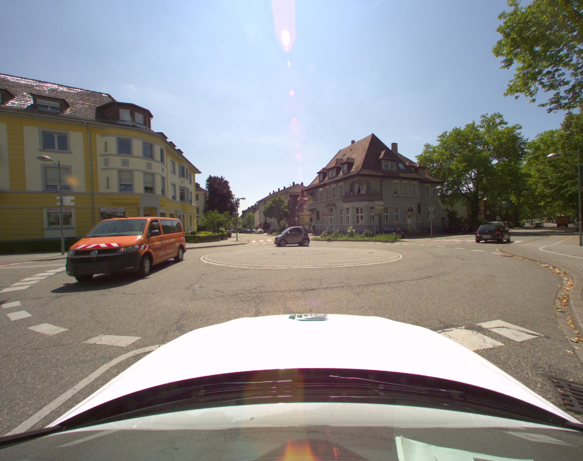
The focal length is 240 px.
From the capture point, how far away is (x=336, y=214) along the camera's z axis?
3593 centimetres

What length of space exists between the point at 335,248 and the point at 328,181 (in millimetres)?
22068

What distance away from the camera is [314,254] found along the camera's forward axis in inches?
483

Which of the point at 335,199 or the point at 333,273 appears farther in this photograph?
the point at 335,199

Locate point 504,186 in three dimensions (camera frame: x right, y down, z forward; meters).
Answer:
(30.93, -6.24, 32.50)

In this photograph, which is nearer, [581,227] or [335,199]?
[581,227]

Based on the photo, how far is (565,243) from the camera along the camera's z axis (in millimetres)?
14962

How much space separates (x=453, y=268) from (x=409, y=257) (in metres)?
2.72

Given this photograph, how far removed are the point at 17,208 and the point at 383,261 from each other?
1121 inches

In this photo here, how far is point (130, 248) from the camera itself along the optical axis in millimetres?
7506

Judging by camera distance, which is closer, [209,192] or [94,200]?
[94,200]

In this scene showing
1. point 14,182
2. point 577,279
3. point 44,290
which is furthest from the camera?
point 14,182

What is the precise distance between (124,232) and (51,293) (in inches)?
122

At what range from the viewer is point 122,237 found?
7698 mm

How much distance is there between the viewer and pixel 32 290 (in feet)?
22.5

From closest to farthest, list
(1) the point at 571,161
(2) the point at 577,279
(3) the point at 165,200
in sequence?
1. (2) the point at 577,279
2. (1) the point at 571,161
3. (3) the point at 165,200

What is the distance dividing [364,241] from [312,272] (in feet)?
53.8

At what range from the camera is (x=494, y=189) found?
119ft

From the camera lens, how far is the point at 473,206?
39.1m

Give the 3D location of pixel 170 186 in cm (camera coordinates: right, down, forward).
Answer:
(-1505, -545, 3062)

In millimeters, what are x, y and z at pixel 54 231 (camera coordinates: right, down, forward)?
(-20392, 41, 21818)

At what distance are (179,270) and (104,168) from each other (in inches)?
820

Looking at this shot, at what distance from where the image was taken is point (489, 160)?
109 feet
